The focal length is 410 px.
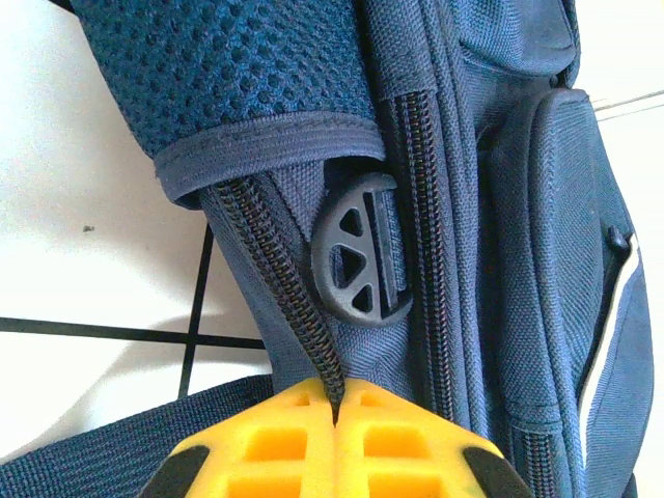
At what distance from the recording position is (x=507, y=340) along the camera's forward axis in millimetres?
109

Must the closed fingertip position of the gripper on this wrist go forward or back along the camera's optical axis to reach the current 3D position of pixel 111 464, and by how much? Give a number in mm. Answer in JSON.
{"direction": "forward", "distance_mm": 23}

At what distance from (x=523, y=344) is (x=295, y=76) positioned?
87 mm

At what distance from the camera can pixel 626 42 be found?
552 millimetres

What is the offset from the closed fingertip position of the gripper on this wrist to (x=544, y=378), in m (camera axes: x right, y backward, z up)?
(0.054, -0.011, 0.002)

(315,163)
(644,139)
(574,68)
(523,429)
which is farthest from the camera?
(644,139)

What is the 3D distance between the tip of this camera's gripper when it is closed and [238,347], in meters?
0.08

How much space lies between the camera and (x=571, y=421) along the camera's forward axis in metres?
0.11

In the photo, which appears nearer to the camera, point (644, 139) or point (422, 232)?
point (422, 232)

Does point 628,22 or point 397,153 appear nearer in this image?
point 397,153

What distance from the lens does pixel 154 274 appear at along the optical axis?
0.14 metres

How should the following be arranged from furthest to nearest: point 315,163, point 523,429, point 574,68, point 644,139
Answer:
1. point 644,139
2. point 574,68
3. point 523,429
4. point 315,163

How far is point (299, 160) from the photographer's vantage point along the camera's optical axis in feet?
0.23

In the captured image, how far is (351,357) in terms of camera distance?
0.278 feet

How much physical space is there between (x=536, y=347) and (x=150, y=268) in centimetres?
12.3

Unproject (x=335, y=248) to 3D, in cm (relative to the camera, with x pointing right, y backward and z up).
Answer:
(0.1, -7.7, 0.1)

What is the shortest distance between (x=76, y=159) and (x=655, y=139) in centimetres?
79.3

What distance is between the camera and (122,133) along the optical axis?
0.14 metres

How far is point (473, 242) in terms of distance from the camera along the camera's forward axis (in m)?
0.09

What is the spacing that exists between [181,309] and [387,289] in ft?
0.30

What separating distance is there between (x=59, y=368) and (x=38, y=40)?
0.324ft

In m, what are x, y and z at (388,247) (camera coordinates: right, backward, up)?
(0.012, -0.086, 0.001)

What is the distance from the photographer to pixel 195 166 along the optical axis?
0.07 m

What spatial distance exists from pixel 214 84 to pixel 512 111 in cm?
10.2

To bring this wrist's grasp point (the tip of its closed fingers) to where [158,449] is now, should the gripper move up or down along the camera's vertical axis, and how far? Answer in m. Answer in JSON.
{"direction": "down", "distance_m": 0.025}

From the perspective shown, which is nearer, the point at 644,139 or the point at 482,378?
the point at 482,378

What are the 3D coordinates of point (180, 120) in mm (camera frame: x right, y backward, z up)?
(-25, -67, 21)
